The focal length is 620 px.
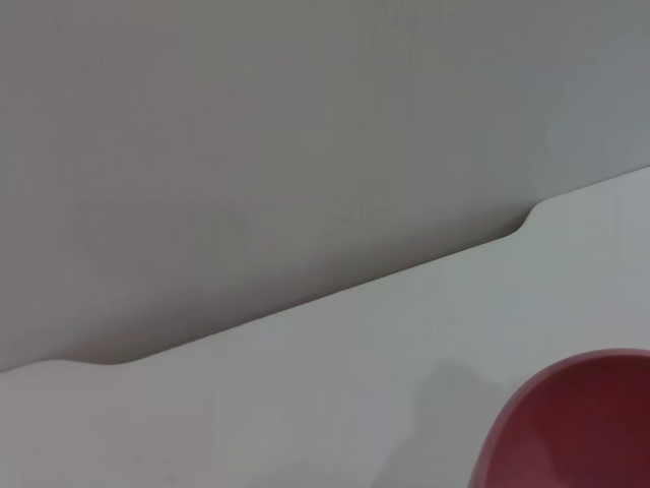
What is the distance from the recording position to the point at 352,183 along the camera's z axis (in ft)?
1.381

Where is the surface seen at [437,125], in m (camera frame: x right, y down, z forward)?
(0.081, -0.082, 0.421)

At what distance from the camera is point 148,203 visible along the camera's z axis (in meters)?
0.357

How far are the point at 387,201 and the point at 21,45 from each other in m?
0.258

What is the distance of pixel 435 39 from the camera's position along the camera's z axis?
372 millimetres

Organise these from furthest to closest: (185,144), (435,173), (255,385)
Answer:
(435,173), (255,385), (185,144)

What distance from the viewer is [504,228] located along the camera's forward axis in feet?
1.784

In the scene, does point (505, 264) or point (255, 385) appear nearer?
point (255, 385)

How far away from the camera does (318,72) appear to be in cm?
35.0

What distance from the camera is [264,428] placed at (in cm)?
37.1

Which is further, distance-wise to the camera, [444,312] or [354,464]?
[444,312]

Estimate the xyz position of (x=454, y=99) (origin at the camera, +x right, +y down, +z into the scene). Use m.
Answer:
(0.090, -0.098, 0.412)

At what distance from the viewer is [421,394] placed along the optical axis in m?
0.392

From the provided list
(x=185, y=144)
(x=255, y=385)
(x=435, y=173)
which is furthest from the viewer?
(x=435, y=173)

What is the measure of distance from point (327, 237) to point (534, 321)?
15.8 cm

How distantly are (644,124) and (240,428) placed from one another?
0.423 metres

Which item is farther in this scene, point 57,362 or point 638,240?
point 638,240

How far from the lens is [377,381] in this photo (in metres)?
0.397

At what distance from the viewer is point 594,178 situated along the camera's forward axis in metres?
0.558

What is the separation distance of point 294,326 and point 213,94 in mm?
172

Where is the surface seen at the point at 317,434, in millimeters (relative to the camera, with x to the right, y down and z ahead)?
(0, 112, 369)

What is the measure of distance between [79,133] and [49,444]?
0.180 m

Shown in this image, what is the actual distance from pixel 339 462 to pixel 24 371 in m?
0.206
